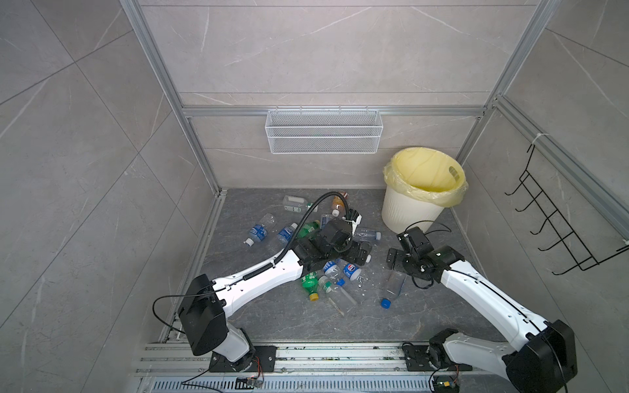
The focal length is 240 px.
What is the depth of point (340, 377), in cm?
72.1
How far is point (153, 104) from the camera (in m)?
0.824
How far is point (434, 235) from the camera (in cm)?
105.8
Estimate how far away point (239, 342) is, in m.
0.594
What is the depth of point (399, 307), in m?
0.857
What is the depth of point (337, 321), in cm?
82.5
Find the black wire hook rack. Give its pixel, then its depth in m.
(540, 205), 0.738 m
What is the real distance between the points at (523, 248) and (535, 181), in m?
0.227
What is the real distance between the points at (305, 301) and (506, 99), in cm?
102.7
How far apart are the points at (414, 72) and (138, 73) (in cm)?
91.4
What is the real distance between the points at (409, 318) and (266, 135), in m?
0.832
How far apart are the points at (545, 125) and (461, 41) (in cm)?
37.0
